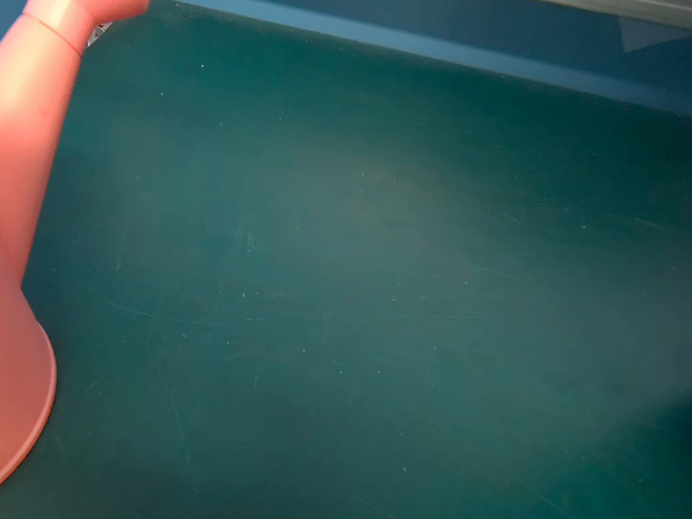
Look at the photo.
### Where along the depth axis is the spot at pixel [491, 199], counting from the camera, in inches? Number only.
12

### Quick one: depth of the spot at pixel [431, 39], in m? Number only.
0.38

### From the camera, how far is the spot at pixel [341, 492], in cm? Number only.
16

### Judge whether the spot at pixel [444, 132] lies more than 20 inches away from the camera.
no

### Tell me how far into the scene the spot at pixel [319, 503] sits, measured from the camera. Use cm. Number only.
16

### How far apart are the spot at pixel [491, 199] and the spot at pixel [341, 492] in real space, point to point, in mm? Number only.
191

